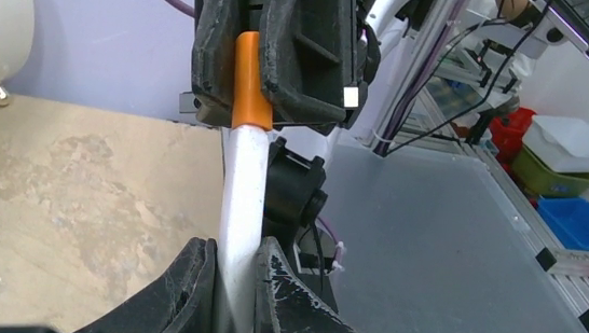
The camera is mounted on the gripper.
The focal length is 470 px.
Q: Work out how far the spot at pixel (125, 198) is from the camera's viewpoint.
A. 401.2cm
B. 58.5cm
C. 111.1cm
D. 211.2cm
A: B
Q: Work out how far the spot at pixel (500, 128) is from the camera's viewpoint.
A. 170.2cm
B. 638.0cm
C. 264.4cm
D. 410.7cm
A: C
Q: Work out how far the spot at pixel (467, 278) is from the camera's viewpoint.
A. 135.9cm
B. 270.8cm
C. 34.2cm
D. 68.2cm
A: D
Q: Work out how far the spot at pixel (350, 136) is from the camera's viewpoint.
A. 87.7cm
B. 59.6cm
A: A
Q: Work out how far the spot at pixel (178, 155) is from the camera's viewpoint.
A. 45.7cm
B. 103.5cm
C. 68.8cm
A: C
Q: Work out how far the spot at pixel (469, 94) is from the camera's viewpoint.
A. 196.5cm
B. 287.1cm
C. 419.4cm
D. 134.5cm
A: D
